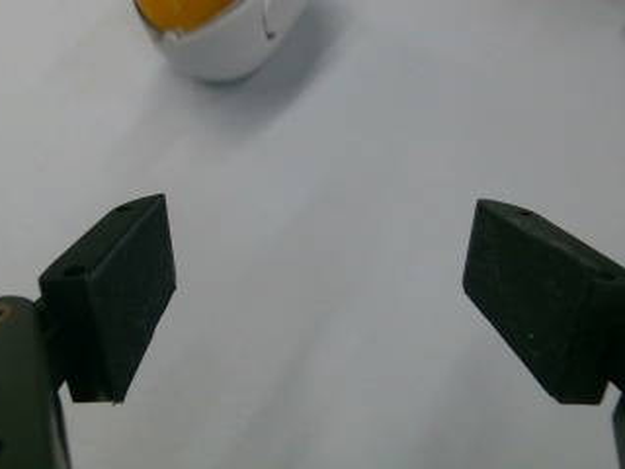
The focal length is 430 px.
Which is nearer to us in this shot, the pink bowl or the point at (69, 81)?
no pink bowl visible
